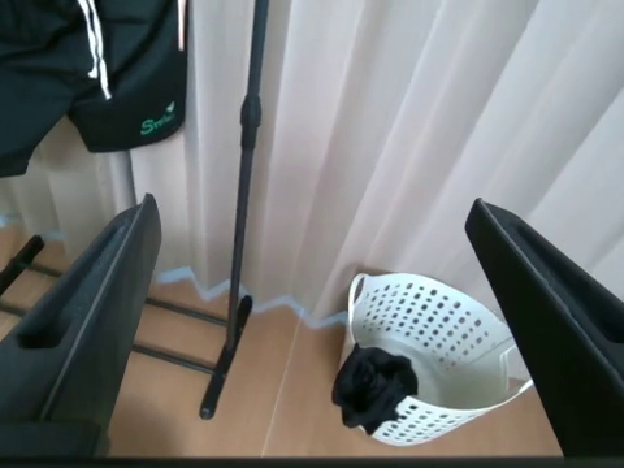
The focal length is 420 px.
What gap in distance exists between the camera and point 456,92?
79.9cm

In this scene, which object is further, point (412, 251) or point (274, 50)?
point (412, 251)

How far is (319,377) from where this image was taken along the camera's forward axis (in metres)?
1.260

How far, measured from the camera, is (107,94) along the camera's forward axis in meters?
0.735

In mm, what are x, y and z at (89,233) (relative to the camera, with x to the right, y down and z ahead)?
(-714, -3, 1291)

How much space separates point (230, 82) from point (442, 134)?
451mm

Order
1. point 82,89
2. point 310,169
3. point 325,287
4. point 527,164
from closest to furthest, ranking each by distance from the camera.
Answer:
point 82,89 → point 527,164 → point 310,169 → point 325,287

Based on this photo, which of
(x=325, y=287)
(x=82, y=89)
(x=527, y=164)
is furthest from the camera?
(x=325, y=287)

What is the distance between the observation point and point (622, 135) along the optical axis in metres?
0.785

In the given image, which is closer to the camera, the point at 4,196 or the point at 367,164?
the point at 367,164

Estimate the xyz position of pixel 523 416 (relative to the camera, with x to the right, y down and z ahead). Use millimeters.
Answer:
(642, 557, 1313)

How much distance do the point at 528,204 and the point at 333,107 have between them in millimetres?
470

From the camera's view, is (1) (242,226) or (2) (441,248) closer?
(1) (242,226)

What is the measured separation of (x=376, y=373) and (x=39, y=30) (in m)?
0.899

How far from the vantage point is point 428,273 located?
1.171 metres

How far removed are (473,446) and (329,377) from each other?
445 mm

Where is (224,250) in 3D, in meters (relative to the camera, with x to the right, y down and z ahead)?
(-0.268, 0.049, 1.259)

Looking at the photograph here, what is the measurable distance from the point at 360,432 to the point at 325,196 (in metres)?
0.659

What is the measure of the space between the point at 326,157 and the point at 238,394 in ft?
2.294

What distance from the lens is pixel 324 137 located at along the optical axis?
3.208 ft

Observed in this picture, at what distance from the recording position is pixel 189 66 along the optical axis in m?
0.853

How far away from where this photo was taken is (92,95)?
0.751 m

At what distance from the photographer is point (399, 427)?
1.022 metres
